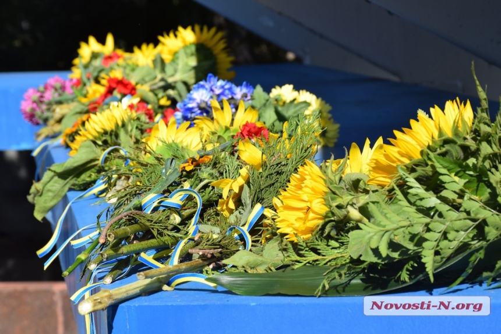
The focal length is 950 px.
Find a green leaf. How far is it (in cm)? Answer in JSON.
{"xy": [302, 283], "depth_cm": 117.5}
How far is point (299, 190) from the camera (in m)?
1.219
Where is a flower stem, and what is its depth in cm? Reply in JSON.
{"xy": [137, 287], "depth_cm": 118.1}
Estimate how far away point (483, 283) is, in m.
1.184
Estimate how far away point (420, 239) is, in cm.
110.1
